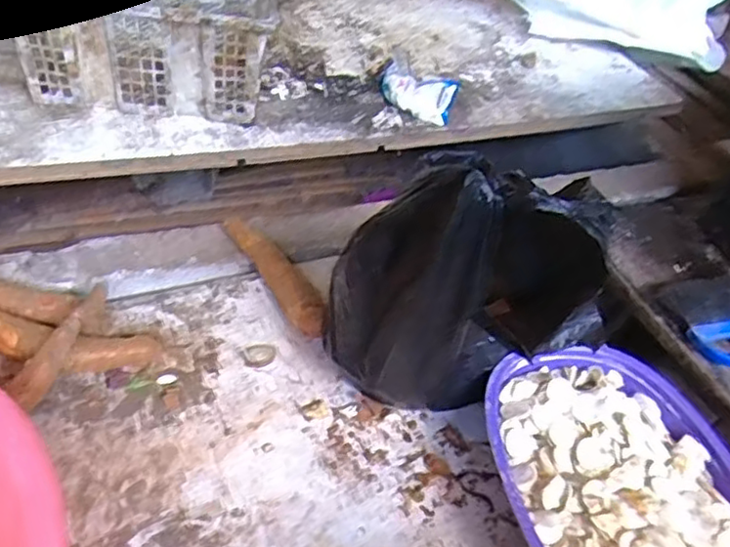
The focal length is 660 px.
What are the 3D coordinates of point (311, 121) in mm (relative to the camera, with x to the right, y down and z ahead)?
(-80, -225, 979)

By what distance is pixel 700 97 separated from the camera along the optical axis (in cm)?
164.4

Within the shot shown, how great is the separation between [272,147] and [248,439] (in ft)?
1.47

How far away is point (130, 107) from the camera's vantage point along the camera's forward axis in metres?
0.92

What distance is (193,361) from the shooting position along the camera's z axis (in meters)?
0.69

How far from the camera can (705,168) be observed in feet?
3.37

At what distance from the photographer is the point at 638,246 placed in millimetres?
889

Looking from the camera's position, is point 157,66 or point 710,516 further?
point 157,66

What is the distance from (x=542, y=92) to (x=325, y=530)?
33.79 inches

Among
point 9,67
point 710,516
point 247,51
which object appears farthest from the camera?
point 9,67

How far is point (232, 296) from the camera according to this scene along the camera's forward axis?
758 mm

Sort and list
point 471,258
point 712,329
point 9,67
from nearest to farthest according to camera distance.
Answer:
point 471,258 < point 712,329 < point 9,67

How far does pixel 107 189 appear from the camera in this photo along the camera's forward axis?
1596 mm

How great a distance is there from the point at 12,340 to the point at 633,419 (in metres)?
0.59

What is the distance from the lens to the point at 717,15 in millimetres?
1580

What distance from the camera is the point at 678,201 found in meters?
1.05

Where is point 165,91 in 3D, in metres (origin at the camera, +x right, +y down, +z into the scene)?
(-0.273, -0.249, 0.903)

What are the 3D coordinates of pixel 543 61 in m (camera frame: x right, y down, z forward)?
(0.331, -0.394, 1.230)

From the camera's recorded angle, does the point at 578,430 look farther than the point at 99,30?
No

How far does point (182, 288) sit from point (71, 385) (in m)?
0.17

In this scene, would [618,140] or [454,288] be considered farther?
[618,140]

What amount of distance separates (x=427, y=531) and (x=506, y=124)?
673mm

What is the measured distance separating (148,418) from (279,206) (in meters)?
1.21
